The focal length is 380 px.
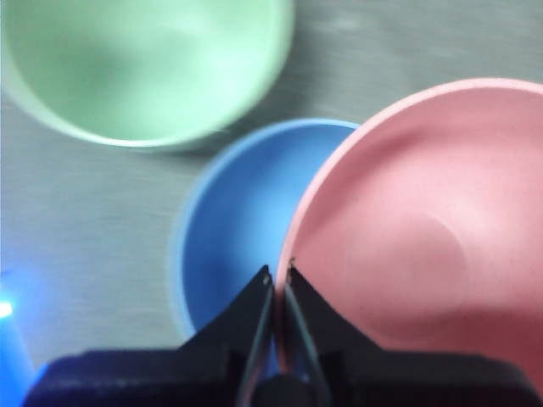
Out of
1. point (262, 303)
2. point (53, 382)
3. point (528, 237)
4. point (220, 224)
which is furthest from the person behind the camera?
point (220, 224)

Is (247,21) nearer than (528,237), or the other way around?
(528,237)

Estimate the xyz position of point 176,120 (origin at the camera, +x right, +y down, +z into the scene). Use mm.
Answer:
(-68, -55, 257)

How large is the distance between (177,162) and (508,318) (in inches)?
8.10

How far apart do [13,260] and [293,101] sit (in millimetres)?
208

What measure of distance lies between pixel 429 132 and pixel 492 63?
0.204 m

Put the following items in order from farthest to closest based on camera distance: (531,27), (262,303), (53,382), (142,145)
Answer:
(531,27) → (142,145) → (262,303) → (53,382)

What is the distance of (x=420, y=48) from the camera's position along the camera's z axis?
0.295 meters

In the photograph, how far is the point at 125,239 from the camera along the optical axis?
24.7 centimetres

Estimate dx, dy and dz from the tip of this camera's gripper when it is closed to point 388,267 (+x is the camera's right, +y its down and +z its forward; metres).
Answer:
(0.051, 0.004, 0.042)

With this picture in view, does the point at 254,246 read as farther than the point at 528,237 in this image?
Yes

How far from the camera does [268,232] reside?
0.824ft

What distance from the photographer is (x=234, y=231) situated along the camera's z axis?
0.789ft

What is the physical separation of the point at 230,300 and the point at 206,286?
20 millimetres

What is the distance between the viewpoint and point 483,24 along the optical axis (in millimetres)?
305

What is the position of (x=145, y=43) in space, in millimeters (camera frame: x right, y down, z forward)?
(-91, -109, 264)

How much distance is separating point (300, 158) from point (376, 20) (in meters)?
0.137

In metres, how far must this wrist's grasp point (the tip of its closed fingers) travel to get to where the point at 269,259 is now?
0.117

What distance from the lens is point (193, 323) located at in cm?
20.5

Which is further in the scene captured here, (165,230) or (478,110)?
(165,230)

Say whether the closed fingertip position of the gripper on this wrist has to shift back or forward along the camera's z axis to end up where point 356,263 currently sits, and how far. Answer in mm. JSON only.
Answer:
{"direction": "forward", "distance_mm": 40}

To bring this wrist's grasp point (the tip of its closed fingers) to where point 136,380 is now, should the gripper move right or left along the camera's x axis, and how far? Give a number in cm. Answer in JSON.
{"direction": "left", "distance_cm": 1.9}

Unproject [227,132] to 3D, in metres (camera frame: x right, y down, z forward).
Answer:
(-0.035, -0.048, 0.265)

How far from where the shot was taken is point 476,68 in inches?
11.81

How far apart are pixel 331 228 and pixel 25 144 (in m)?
0.208

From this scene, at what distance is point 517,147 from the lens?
0.504 feet

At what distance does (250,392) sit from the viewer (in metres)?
0.082
